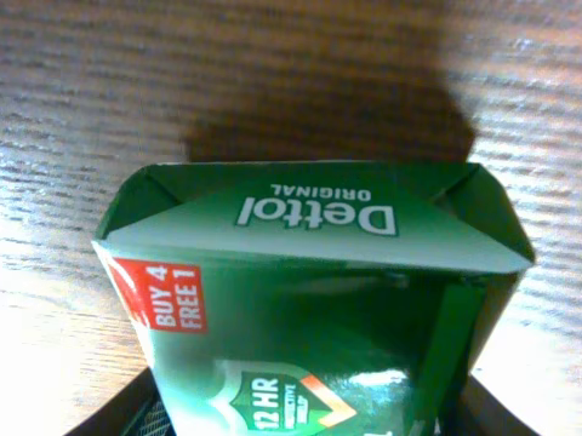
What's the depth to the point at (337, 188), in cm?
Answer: 5.9 centimeters or so.
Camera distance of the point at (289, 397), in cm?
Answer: It's 6.2 centimeters away.
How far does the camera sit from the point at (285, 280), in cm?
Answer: Its depth is about 4.9 centimeters.
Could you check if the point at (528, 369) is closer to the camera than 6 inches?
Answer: Yes
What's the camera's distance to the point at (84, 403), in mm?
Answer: Estimated at 129 millimeters.
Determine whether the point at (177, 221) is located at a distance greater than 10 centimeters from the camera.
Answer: No
